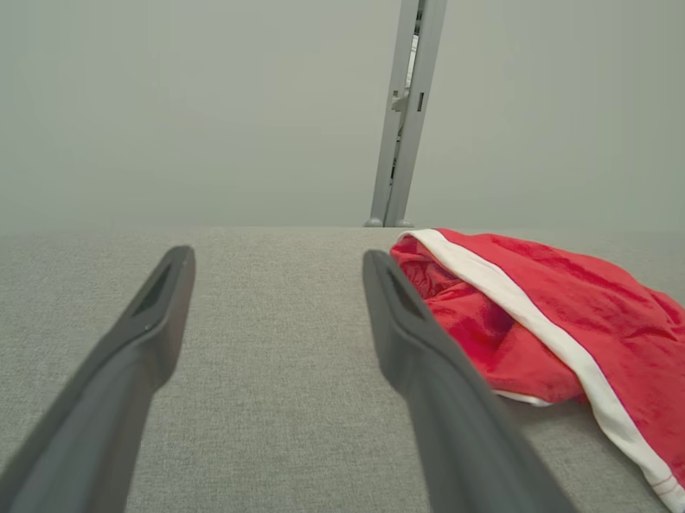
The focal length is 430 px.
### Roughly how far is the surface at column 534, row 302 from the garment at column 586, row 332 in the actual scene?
Approx. 3.6 centimetres

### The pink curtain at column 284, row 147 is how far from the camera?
Pink curtain not found

